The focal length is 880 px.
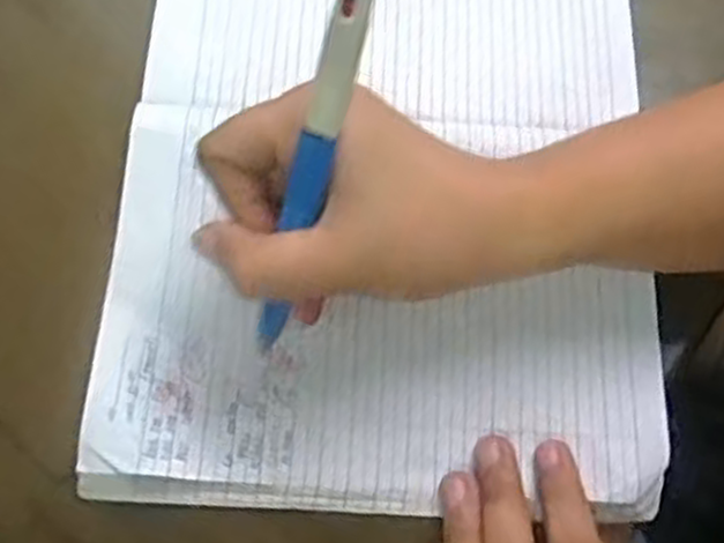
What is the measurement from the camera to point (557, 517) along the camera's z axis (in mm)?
291

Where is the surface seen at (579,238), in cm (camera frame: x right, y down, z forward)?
(6.9, -1.1, 28.0)

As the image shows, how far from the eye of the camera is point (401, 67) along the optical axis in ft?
1.171

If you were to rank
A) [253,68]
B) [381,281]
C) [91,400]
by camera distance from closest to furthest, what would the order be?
[381,281] → [91,400] → [253,68]

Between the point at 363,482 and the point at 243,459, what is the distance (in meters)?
0.042

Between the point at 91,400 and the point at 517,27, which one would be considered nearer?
the point at 91,400

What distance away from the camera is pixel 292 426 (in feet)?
1.021

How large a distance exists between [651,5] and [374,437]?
22.9 cm

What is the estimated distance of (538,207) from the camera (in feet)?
0.907

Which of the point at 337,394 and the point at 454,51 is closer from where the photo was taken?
the point at 337,394

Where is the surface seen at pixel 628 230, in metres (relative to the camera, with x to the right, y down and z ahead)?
(0.086, -0.013, 0.283)

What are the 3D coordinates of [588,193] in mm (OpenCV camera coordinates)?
(72, -25, 278)

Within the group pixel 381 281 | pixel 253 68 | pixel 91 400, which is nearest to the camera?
pixel 381 281

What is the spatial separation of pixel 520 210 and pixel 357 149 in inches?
2.22

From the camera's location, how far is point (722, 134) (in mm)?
279

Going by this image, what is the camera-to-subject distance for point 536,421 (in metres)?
0.317

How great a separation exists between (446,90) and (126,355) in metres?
0.161

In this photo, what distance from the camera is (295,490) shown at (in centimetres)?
30.5

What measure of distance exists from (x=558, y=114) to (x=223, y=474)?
0.621 feet

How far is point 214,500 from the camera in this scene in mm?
302

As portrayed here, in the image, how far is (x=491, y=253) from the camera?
27.4 cm

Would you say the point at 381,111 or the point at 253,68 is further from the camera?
the point at 253,68

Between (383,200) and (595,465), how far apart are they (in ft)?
0.409
